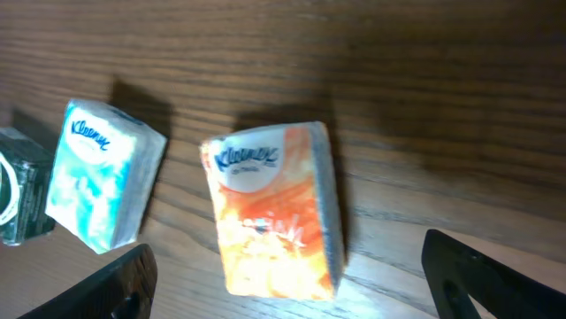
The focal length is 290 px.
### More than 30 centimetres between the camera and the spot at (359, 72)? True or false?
False.

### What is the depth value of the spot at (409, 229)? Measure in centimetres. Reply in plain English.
Estimated at 12.8 centimetres.

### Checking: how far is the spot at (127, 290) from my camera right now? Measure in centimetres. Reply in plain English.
Somewhere near 7.3 centimetres.

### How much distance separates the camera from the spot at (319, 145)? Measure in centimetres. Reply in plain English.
11.8 centimetres from the camera.

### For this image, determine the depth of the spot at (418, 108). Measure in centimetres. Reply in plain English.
I'd estimate 12.1 centimetres.

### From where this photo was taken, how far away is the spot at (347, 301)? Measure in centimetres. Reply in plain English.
Close to 14.1 centimetres.

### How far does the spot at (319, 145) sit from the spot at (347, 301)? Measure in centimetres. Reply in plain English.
Estimated: 8.1 centimetres.

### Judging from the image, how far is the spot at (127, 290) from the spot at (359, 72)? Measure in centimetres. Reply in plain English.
About 11.8 centimetres.

